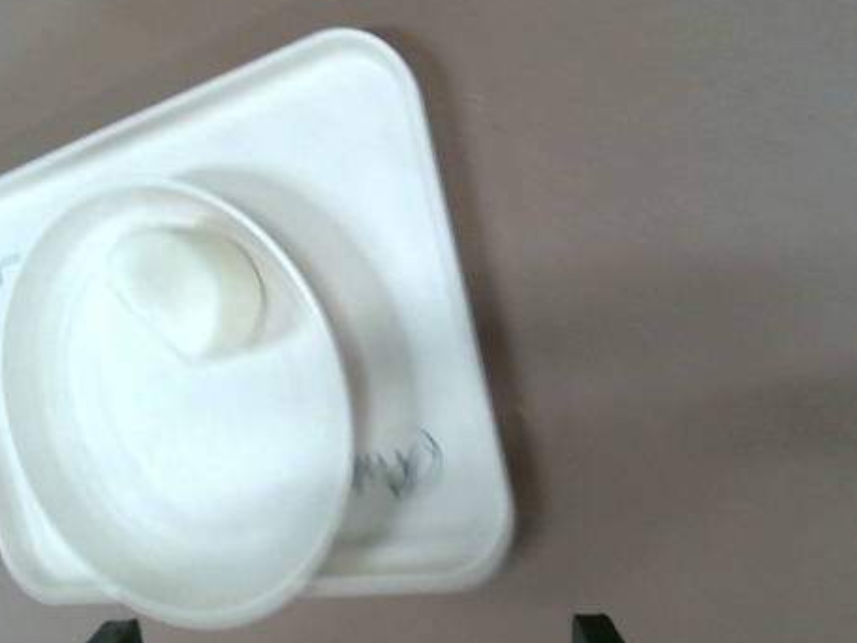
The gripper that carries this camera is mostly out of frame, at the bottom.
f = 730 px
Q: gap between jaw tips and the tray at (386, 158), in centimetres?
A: Estimated at 19 cm.
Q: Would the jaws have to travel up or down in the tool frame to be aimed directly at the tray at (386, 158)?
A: Move up.
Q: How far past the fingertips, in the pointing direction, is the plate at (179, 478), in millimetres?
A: Still 198 mm.
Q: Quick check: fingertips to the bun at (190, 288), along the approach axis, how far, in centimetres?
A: 15 cm from the fingertips.
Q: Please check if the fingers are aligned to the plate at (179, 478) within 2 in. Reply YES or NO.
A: NO
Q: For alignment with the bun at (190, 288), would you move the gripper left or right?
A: left
